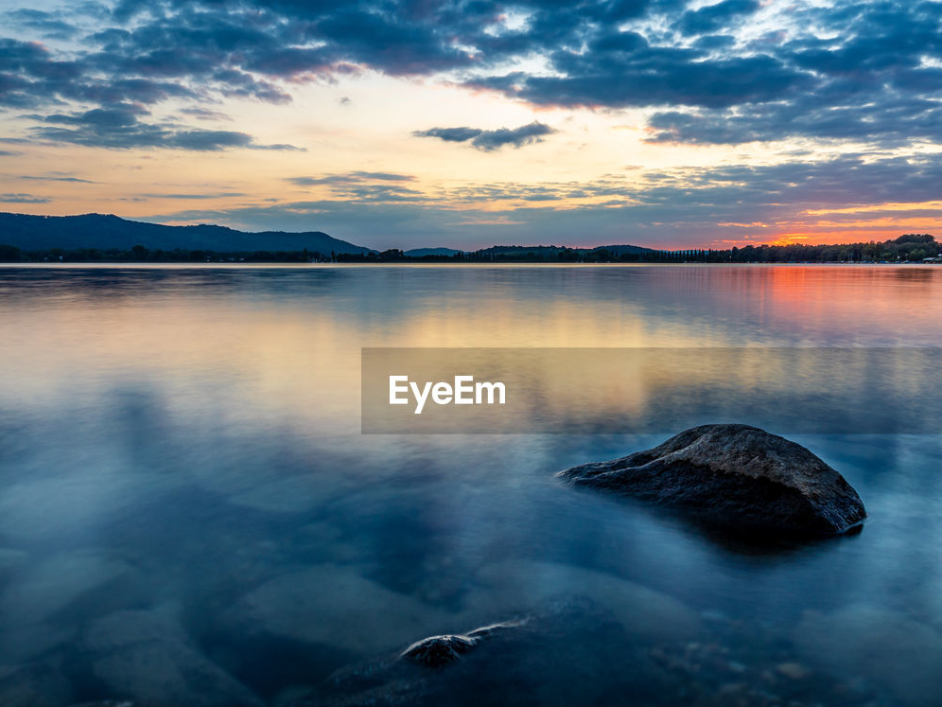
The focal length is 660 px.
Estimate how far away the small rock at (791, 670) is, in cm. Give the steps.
Edges: (775, 666), (810, 674)
Real span ≈ 23.3 cm
Span in the image = √((810 − 775)² + (674 − 666)²) = 36 px
Depth = focal length × real span / span in the image = 660 × 23.3 / 36 = 427.2 cm
